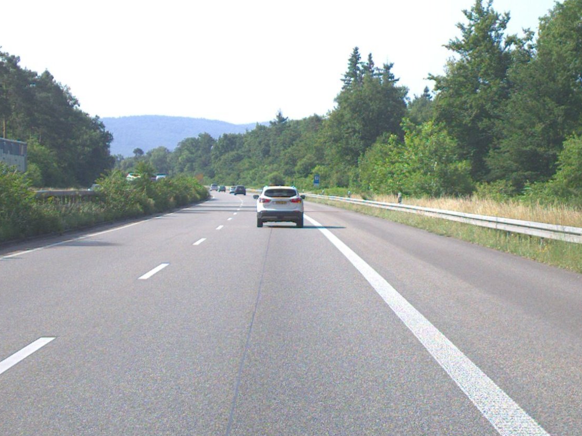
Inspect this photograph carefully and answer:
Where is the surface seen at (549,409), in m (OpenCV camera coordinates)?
(1.75, 1.29, 12.11)

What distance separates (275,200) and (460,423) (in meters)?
55.8

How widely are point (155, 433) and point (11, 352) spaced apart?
5.42m

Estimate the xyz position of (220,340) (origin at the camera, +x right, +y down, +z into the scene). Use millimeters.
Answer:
(-676, 1173, 17289)

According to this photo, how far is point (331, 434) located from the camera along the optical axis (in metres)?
10.8

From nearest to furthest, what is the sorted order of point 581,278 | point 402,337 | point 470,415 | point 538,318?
point 470,415, point 402,337, point 538,318, point 581,278

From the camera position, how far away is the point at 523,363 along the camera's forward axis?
15.2m

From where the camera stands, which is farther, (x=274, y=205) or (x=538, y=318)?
(x=274, y=205)

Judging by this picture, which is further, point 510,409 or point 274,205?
point 274,205

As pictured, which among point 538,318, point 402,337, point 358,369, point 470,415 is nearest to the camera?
point 470,415

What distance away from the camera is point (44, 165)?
5475 cm

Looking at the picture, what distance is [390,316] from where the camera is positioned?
67.0 ft

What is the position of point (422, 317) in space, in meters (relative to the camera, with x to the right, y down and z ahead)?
(1.47, 1.11, 20.02)

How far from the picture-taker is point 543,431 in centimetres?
1100

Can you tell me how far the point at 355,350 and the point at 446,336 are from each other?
183cm

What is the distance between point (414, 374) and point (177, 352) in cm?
265

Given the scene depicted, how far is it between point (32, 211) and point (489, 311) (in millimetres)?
27892

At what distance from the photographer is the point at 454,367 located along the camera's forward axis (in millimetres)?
14805

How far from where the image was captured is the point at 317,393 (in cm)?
1290

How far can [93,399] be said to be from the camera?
491 inches

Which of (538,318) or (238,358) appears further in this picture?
(538,318)

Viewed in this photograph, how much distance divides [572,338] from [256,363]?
4.09 metres

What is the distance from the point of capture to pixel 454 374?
14340mm
